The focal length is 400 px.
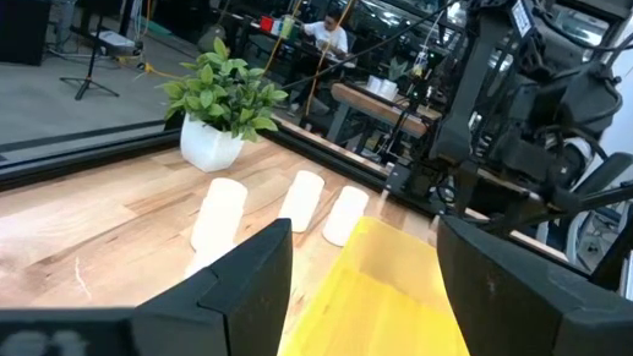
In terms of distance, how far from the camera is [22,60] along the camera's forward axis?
9.480 feet

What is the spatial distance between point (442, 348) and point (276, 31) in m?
3.720

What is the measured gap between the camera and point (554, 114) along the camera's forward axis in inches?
16.88

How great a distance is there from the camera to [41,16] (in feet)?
9.391

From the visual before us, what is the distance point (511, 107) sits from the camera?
1.614 ft

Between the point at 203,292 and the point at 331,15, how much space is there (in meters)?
3.781

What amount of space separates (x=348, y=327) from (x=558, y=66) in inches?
15.86

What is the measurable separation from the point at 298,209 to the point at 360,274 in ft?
0.354

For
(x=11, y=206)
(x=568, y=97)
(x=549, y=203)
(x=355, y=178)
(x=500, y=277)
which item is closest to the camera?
(x=500, y=277)

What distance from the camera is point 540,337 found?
6.1 cm

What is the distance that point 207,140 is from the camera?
53.8 centimetres

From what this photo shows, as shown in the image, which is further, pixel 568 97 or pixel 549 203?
pixel 549 203

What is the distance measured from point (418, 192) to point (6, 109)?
246.6 cm

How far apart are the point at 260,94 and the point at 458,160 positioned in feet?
0.911

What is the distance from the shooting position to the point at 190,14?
13.184 ft

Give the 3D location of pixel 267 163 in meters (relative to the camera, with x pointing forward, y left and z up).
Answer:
(0.682, 0.083, 0.026)

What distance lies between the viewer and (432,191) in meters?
0.760

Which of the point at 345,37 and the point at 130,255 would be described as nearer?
the point at 130,255

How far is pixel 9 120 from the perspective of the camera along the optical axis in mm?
2149

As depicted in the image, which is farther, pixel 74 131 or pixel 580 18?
pixel 580 18

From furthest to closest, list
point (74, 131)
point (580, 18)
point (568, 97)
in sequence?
1. point (580, 18)
2. point (74, 131)
3. point (568, 97)

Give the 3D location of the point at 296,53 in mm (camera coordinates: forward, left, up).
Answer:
(3674, 179, 1166)

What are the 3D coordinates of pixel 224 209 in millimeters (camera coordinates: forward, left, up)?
(377, 86, -30)
